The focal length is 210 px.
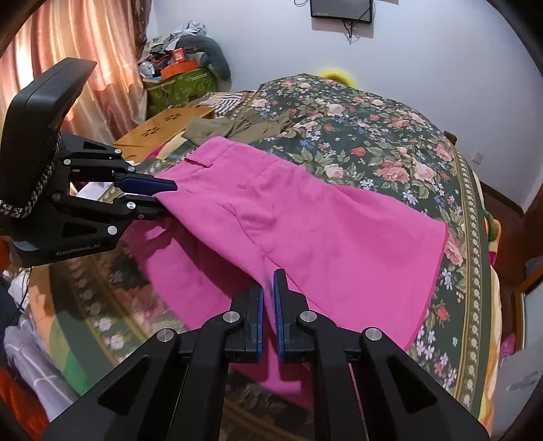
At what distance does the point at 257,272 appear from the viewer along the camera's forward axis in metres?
0.124

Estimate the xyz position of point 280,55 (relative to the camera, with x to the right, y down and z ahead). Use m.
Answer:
(0.113, -1.230, 1.157)

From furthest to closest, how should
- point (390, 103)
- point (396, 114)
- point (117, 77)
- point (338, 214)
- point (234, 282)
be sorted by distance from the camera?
point (117, 77) → point (390, 103) → point (396, 114) → point (338, 214) → point (234, 282)

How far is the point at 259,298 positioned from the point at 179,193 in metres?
0.122

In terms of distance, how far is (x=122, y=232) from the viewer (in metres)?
0.120

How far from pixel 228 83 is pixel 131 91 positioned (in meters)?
0.839

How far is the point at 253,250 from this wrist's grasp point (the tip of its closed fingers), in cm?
2.8

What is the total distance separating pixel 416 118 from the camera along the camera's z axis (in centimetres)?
42.1

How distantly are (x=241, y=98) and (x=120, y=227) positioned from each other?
3.370ft

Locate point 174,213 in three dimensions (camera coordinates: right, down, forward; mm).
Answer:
(-71, -9, 153)

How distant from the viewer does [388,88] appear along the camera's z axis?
100.9 centimetres

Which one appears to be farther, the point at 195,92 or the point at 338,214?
the point at 195,92

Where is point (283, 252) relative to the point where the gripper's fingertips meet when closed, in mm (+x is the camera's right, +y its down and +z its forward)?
(14, -14, 41)

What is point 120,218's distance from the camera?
0.398ft

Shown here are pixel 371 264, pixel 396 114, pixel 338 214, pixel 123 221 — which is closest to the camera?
pixel 123 221

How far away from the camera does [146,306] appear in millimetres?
131

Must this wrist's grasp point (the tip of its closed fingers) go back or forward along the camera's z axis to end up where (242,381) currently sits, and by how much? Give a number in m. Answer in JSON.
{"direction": "back", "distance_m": 0.024}

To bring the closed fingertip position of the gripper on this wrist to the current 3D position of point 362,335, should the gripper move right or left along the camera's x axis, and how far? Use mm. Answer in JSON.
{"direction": "right", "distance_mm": 36}

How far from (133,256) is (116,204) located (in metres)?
0.062

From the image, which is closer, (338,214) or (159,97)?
(338,214)

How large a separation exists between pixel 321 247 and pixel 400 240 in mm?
91

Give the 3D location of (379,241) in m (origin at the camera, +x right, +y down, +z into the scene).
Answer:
(0.115, 0.017, 0.189)

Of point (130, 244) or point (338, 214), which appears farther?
point (338, 214)

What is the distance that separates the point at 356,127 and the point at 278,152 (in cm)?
19.8

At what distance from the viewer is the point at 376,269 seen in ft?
0.564

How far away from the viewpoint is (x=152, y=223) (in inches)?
7.19

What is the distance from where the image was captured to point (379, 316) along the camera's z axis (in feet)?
0.462
